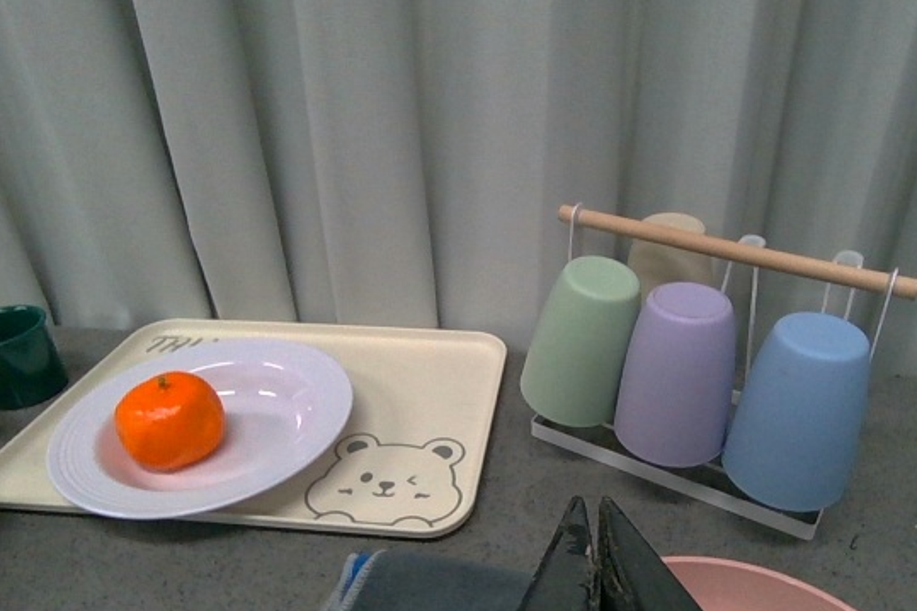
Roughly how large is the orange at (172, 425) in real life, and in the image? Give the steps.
Physical size ≈ 7.1 cm
Opposite edges: (150, 380), (192, 464)
Apparent size = √((192 - 150)² + (464 - 380)²) = 94 px
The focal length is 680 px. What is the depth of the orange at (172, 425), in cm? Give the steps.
Distance = focal length × physical size / apparent size = 680 × 7.1 / 94 = 51.4 cm
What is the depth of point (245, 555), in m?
0.459
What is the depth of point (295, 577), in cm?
44.3
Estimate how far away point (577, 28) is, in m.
0.517
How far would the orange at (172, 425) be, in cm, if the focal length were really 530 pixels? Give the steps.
Distance = focal length × physical size / apparent size = 530 × 7.1 / 94 = 40.0 cm
